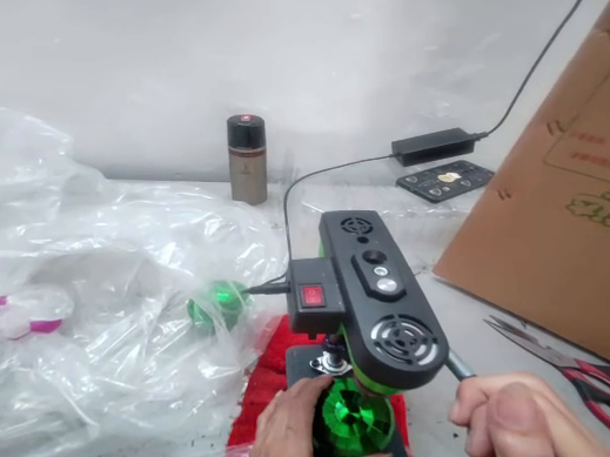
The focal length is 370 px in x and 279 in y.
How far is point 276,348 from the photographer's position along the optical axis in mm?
427

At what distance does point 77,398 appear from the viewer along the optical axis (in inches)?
12.64

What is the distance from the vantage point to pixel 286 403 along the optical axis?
0.32m

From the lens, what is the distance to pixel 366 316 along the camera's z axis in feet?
0.69

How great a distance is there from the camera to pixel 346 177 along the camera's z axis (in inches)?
21.54

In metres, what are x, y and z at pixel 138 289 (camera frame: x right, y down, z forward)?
(-0.222, 0.107, 0.497)

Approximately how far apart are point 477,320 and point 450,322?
3.7 cm

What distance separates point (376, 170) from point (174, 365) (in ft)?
1.44

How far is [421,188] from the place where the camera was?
1.663 ft

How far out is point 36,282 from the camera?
47.5 centimetres

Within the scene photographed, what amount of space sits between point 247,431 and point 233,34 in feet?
2.28

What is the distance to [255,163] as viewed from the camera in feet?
2.01

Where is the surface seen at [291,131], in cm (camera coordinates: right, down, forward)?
(-2.5, -24.6, 68.2)

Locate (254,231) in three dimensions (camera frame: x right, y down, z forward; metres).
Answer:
(-0.063, 0.003, 0.459)

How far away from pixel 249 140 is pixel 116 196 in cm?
25.3

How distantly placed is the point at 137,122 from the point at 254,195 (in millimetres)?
288

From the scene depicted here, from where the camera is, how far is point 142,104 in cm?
63.7
